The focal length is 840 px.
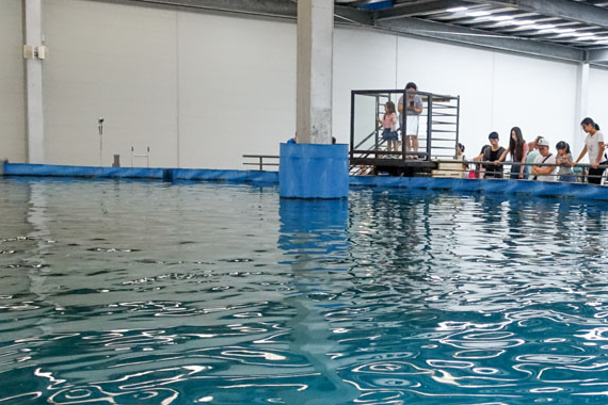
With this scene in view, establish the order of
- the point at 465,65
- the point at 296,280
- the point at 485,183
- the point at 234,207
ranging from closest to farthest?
the point at 296,280
the point at 234,207
the point at 485,183
the point at 465,65

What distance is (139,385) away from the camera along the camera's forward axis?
351 centimetres

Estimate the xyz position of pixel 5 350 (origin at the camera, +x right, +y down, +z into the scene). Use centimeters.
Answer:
(-135, 69, 408)

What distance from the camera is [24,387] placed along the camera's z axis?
3.50 metres

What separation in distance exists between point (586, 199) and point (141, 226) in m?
10.2

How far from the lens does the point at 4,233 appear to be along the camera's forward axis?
28.4 feet

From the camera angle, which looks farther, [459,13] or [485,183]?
[459,13]

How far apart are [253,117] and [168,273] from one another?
19.6m

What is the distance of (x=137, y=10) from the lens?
24.0m

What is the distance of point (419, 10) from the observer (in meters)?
24.6

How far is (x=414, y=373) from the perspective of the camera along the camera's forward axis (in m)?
3.64

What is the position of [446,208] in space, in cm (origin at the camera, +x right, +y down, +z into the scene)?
(236, 9, 1378)

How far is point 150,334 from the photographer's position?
14.5 ft

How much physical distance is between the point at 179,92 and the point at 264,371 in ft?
70.7

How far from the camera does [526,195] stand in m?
17.7

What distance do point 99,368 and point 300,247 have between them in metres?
4.34

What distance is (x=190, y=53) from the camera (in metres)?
24.7

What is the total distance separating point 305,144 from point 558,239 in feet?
19.9

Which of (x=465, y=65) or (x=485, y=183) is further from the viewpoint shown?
(x=465, y=65)

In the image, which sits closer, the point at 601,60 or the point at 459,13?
the point at 459,13

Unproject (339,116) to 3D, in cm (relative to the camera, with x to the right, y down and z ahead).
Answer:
(122, -281, 2801)

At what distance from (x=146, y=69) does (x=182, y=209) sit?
12477 millimetres

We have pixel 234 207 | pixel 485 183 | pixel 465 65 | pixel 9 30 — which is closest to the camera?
pixel 234 207
